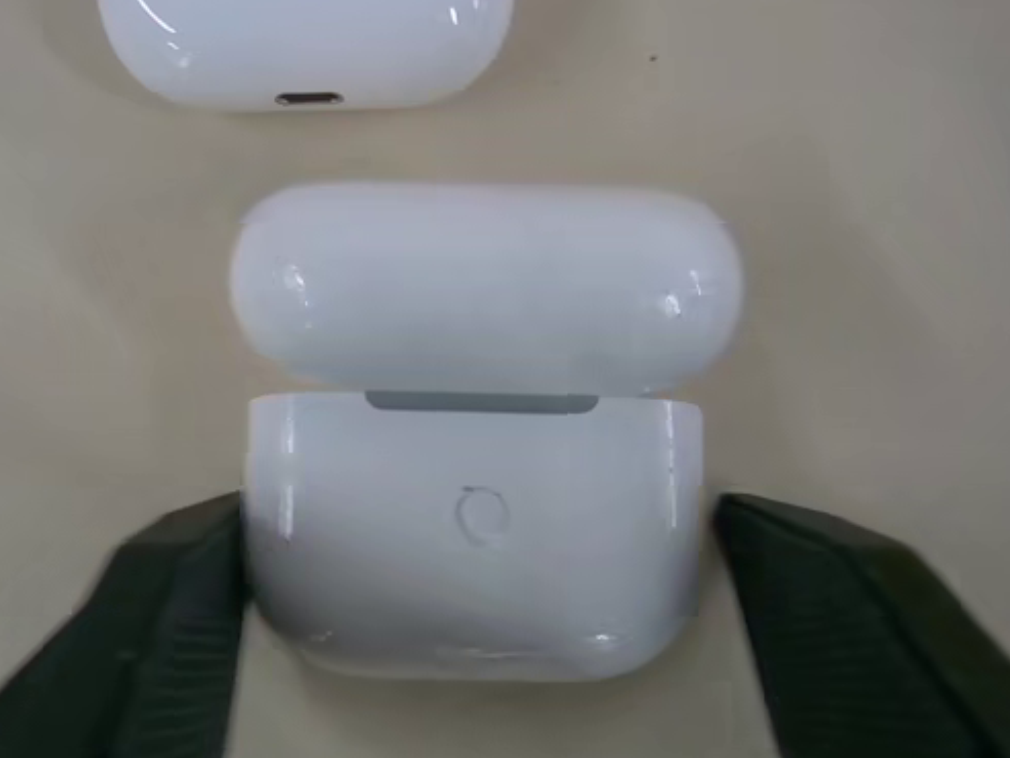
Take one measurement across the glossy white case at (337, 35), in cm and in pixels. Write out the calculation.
True size: about 4.7 cm
Edges: (109, 35), (505, 35)
Apparent size = 505 - 109 = 396 px
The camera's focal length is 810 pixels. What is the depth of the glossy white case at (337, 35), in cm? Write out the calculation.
Depth = focal length * true size / apparent size = 810 * 4.7 / 396 = 9.6 cm
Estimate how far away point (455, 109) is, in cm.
10.3
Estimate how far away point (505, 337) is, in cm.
7.7
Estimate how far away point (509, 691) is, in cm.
9.3
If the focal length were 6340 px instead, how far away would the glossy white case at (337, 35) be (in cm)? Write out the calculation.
Depth = focal length * true size / apparent size = 6340 * 4.7 / 396 = 75.2 cm
